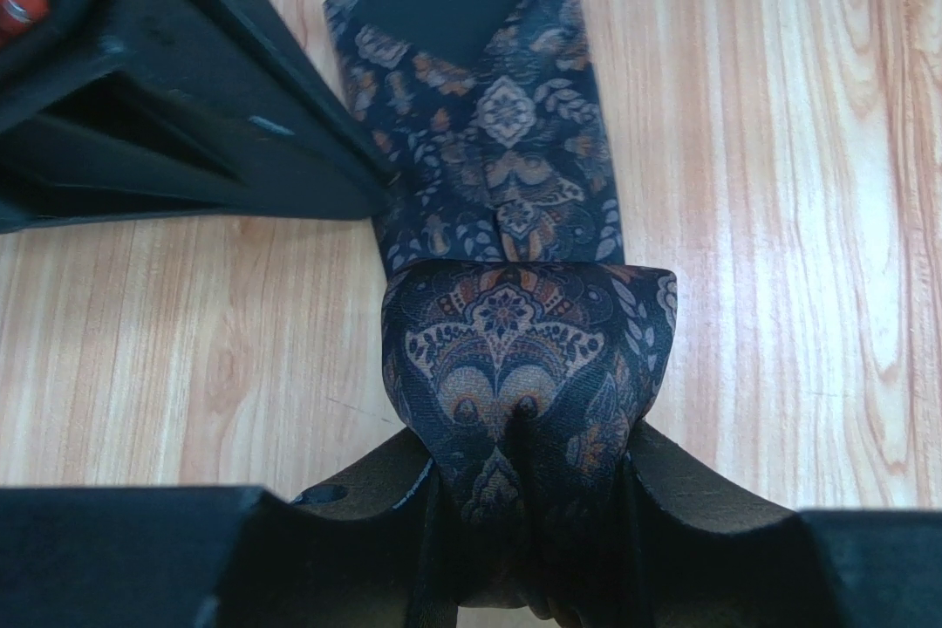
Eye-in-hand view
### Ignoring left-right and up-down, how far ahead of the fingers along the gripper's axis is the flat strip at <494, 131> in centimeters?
6.5 cm

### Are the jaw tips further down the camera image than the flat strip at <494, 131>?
Yes

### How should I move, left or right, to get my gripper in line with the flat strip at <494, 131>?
Left

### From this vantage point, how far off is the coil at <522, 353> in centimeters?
10.3 cm

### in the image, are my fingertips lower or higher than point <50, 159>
Lower

